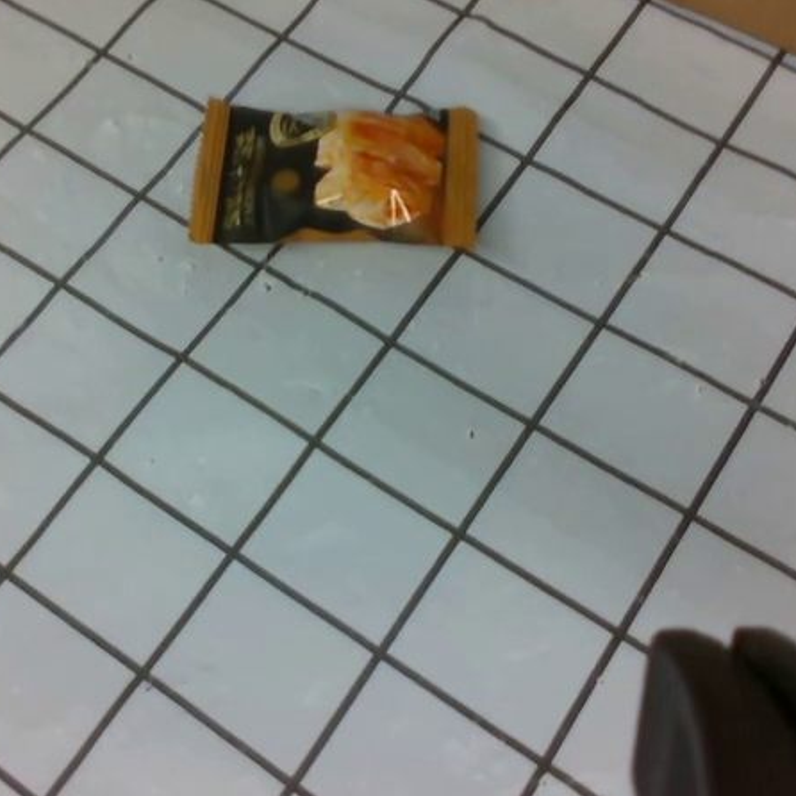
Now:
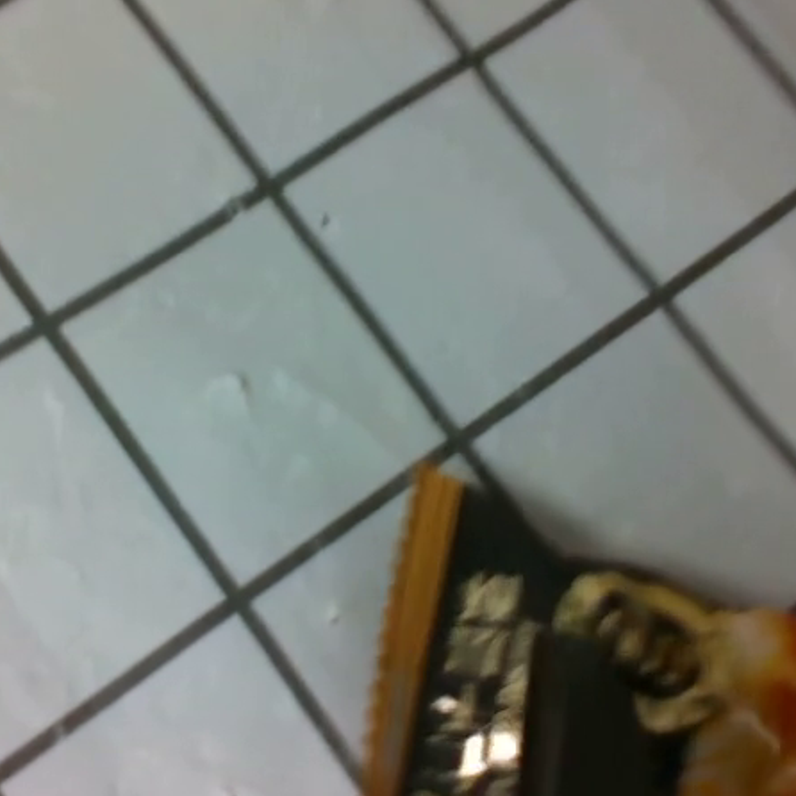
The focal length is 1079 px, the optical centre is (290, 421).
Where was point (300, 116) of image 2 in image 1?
[107, 17]
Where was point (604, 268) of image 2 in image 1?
[260, 30]
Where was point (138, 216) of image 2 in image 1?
[50, 76]
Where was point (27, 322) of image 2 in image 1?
[17, 129]
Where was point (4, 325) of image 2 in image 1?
[8, 133]
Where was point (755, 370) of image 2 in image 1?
[339, 46]
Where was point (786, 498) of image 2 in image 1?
[367, 89]
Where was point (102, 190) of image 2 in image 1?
[31, 72]
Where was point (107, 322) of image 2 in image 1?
[51, 118]
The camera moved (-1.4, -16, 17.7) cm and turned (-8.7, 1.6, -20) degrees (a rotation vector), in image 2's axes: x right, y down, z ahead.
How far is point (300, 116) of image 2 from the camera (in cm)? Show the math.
In image 1: (107, 17)
Lens distortion: small
With the camera's turn undone = (107, 17) rotated by (8.7, -1.6, 20) degrees = (253, -230)
Shift in y = -230 - 116 = -346 px
Pixels from centre = -230 - 421 = -651 px
Depth = (focal length · move down - pixels from centre · move ahead) / shift = (1079 · (-16) - (-651) · 17.7) / (-346) = (-17264 - (-11522.7)) / (-346) = -5741.3 / (-346) = 16.6 cm
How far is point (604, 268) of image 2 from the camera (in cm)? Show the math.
In image 1: (260, 30)
Lens distortion: small
With the camera's turn undone = (260, 30) rotated by (8.7, -1.6, 20) degrees = (402, -155)
Shift in y = -155 - 268 = -423 px
Pixels from centre = -155 - 421 = -576 px
Depth = (focal length · move down - pixels from centre · move ahead) / shift = (1079 · (-16) - (-576) · 17.7) / (-423) = (-17264 - (-10195.2)) / (-423) = -7068.8 / (-423) = 16.7 cm
